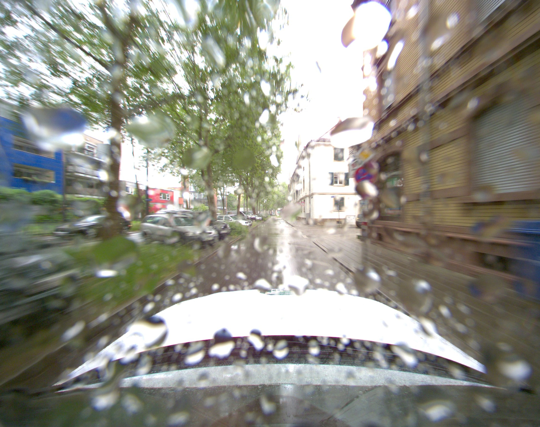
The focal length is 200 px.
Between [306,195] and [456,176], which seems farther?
[306,195]

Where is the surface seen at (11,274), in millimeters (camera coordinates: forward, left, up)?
(2318, 3006, -698)

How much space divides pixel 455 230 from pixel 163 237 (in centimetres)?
999

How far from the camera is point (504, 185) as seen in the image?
4041 mm

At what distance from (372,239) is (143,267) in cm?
846

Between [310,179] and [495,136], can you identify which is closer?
[495,136]

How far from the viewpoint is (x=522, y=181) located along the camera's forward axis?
3677 millimetres

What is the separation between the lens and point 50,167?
911 inches

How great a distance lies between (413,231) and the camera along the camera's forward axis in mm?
6171

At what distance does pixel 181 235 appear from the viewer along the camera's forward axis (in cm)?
822

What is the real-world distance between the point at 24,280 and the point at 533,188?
7.38 m

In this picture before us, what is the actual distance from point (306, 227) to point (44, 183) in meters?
29.5

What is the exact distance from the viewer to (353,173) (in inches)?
230

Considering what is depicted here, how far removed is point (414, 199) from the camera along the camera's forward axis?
20.4 feet

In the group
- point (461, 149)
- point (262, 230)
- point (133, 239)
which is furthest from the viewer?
point (262, 230)

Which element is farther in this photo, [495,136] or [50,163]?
[50,163]

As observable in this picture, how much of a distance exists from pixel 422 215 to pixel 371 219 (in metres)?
3.10

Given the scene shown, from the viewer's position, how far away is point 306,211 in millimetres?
27692

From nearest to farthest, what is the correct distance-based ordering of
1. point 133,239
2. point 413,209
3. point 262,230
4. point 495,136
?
point 495,136 → point 413,209 → point 133,239 → point 262,230

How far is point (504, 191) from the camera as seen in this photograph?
406cm

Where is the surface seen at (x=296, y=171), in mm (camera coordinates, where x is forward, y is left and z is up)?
(40076, -4503, 7948)

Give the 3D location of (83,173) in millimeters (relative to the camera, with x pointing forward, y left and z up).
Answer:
(27273, 25714, 5195)

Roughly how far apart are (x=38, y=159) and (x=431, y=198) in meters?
34.7
